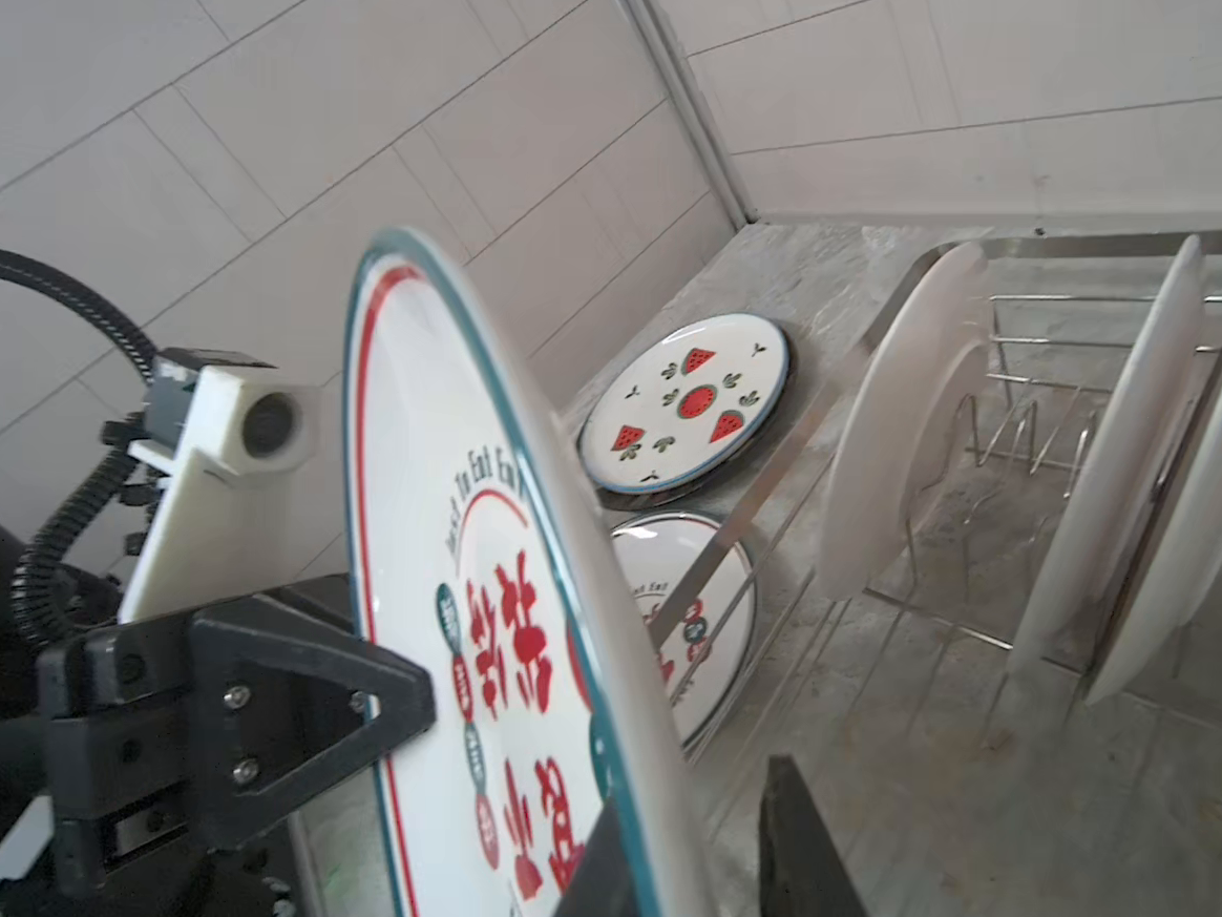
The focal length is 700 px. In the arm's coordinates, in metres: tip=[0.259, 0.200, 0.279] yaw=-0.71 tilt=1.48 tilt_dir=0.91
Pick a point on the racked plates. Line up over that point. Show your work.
Racked plates: at (1128, 462)
Where the gripper would land: below the image
Offset right in the image: about 0.109 m
Offset up in the image: about 0.132 m
Image right, in the arm's axes = (cos(yaw), sin(yaw)) = (cos(-0.71), sin(-0.71)) = (0.758, -0.652)
Image up, in the arm's axes = (-sin(yaw), cos(yaw)) = (0.652, 0.758)
Move = offset right * image right + offset up * image up = 0.109 * (0.758, -0.652) + 0.132 * (0.652, 0.758) = (0.169, 0.029) m
New position = tip + move = (0.259, 0.200) + (0.169, 0.029) = (0.428, 0.229) m
Distance to move = sqrt(0.169^2 + 0.029^2) = 0.171 m
Lined up before moving (within 0.02 m)? 0.171 >= 0.02, so no
